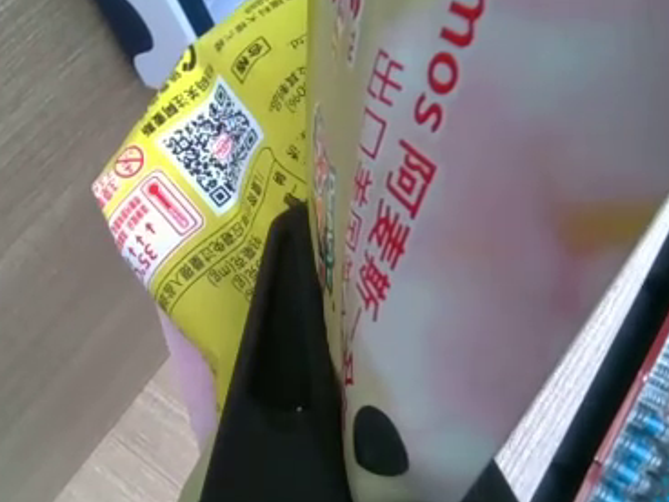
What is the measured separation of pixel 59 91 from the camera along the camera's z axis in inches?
9.90

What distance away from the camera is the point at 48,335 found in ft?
1.041

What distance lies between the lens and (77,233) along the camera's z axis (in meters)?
0.303

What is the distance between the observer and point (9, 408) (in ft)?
1.042

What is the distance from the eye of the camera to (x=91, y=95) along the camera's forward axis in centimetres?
26.9

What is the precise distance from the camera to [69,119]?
0.868ft

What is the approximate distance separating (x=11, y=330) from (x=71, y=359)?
0.193 feet

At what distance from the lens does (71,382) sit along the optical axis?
35.6cm

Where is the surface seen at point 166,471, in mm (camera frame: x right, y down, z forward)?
(-114, 149, 384)

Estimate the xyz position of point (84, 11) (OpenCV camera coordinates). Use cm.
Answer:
(-10.8, -10.3, 24.5)

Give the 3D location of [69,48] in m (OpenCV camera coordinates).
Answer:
(-0.115, -0.089, 0.247)

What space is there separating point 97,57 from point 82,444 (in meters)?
0.274

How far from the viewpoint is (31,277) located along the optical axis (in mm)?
289

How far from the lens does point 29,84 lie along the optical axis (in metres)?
0.237
